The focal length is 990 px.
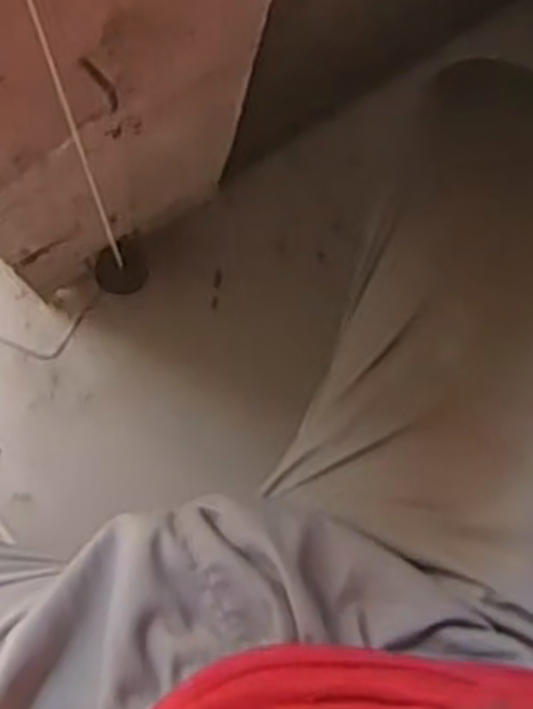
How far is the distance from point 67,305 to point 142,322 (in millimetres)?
66

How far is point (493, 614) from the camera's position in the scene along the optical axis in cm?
55.6

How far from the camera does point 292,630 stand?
537mm

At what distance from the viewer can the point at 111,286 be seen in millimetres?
759

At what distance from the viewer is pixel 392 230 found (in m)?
0.630

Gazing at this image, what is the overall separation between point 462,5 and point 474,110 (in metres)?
0.268

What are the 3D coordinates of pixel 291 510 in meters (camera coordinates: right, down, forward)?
(0.011, 0.080, 0.557)

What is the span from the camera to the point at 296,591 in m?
0.540

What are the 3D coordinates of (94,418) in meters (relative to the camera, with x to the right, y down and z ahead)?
(-0.143, 0.052, 0.831)

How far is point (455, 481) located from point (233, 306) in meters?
0.332

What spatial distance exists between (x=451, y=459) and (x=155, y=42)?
0.291 meters

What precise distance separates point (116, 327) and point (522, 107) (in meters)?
0.377

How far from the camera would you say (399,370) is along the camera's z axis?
590mm

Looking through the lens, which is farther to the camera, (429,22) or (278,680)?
(429,22)

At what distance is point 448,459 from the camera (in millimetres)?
567

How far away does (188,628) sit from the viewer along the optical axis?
21.40 inches

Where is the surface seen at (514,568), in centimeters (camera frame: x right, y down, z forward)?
(12.4, 10.5, 56.1)

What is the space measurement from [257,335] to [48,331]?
0.177m

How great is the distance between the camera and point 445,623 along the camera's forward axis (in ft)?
1.812
